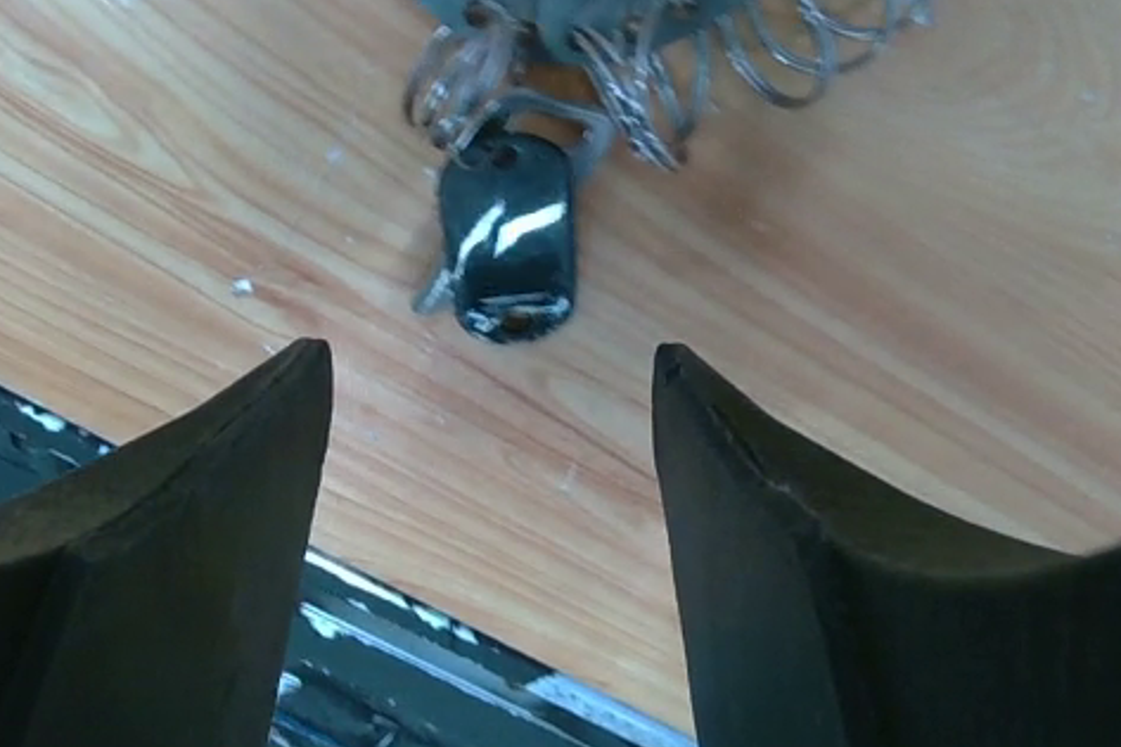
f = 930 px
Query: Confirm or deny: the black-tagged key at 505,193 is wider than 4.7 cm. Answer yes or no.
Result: No
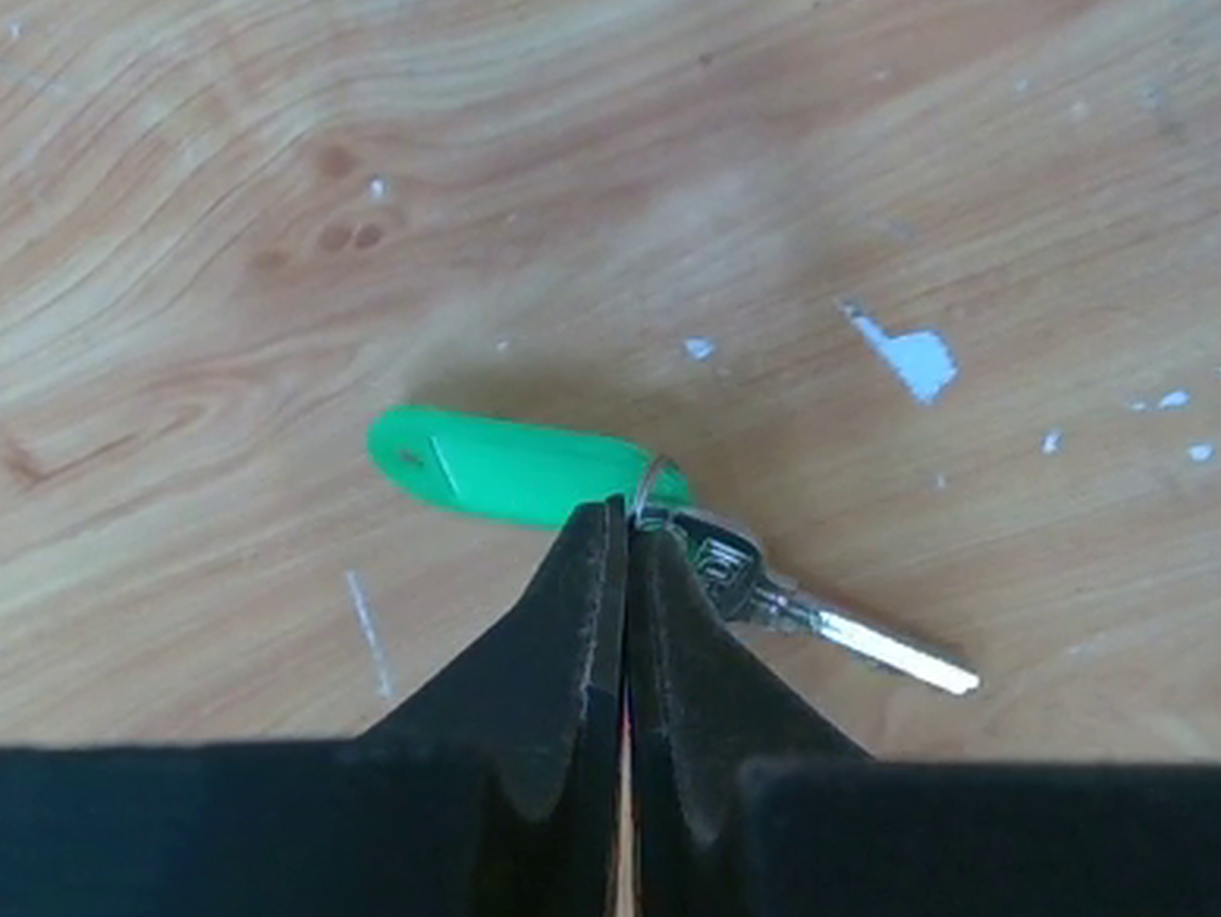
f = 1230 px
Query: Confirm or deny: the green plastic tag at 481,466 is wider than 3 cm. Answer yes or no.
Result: No
